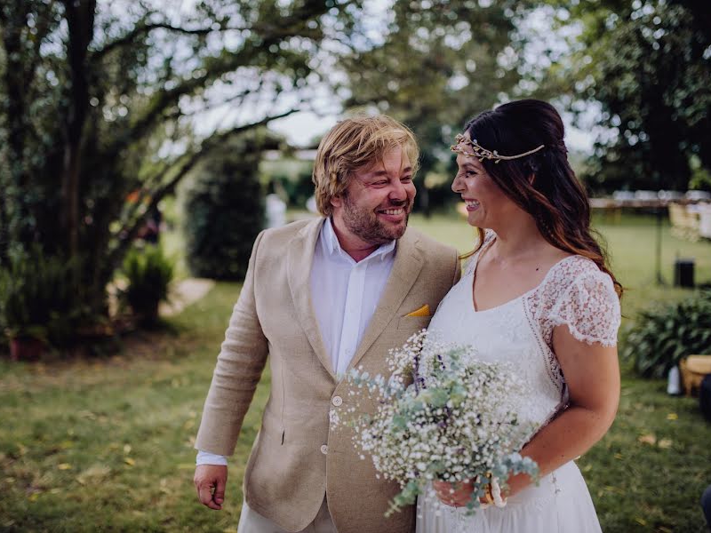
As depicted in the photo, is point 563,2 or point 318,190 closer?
point 318,190

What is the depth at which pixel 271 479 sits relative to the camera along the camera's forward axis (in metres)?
2.44

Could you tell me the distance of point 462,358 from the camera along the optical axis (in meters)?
1.73

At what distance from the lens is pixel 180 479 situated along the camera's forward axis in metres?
4.60

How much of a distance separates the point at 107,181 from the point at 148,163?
667 mm

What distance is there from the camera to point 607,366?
1865 millimetres

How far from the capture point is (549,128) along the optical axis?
6.80 feet

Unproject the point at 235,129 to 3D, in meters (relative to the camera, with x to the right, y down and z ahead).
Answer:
(-1.64, -1.87, 8.10)

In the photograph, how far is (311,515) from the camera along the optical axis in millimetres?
2340

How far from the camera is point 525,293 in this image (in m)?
2.05

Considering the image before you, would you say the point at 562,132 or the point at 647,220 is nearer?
the point at 562,132

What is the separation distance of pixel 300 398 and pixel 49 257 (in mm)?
6506

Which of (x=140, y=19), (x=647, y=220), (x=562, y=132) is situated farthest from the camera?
(x=647, y=220)

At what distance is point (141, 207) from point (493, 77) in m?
6.12

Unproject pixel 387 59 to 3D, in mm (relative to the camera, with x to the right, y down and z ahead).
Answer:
(446, -2934, 8524)

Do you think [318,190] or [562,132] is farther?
[318,190]

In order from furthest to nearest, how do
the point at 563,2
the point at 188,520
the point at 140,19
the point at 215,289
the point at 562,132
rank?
the point at 215,289 → the point at 563,2 → the point at 140,19 → the point at 188,520 → the point at 562,132

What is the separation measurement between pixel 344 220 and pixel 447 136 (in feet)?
95.9

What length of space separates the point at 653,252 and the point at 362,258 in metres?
17.0

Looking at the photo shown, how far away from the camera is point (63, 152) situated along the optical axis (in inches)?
300

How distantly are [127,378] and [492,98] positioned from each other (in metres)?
7.62

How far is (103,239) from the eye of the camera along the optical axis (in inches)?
316

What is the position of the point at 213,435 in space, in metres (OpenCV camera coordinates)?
(-0.62, 0.74, 2.61)
